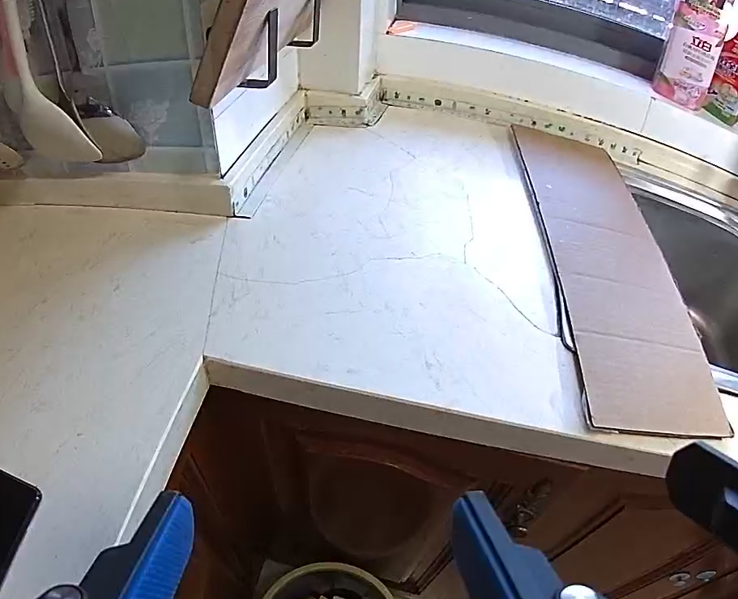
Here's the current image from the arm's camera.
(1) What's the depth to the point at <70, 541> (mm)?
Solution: 295 mm
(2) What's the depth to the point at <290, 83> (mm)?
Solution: 698 mm
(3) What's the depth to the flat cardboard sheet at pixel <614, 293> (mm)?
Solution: 531 mm
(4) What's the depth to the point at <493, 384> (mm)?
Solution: 435 mm
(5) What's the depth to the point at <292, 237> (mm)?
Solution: 558 mm
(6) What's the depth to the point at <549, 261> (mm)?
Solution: 563 mm
